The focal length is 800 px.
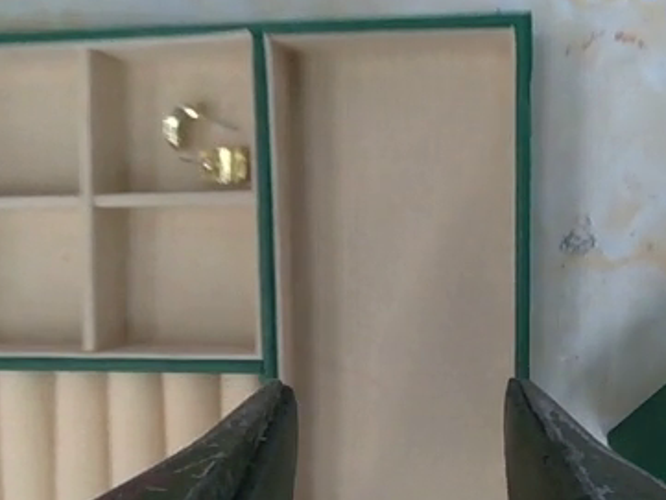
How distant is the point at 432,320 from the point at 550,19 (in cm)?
8.7

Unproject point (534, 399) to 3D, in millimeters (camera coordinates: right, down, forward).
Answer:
(33, 24, 127)

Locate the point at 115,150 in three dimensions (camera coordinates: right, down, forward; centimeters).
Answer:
(-6.1, -2.8, 23.8)

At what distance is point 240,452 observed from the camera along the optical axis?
10.6cm

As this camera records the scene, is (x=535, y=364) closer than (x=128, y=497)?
No

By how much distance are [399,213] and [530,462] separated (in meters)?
0.114

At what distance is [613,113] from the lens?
20.9 cm

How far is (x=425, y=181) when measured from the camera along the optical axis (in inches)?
8.66

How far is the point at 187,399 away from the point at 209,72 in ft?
0.305

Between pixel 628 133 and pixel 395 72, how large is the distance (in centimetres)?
6.5

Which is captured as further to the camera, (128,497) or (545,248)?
(545,248)

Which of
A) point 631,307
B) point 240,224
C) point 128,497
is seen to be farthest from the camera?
point 240,224

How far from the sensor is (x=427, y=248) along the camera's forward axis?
0.723ft

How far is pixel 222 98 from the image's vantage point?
232mm

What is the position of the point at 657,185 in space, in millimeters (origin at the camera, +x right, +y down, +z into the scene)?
(87, -17, 206)

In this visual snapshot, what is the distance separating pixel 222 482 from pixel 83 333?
0.143m

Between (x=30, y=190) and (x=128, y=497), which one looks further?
(x=30, y=190)

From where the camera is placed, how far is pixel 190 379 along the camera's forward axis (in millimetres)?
232

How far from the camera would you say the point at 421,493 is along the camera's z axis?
0.222 meters

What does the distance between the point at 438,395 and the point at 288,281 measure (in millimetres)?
53

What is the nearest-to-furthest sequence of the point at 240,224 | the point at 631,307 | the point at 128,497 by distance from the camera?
1. the point at 128,497
2. the point at 631,307
3. the point at 240,224

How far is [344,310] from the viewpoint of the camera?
226 mm

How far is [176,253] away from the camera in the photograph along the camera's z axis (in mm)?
236
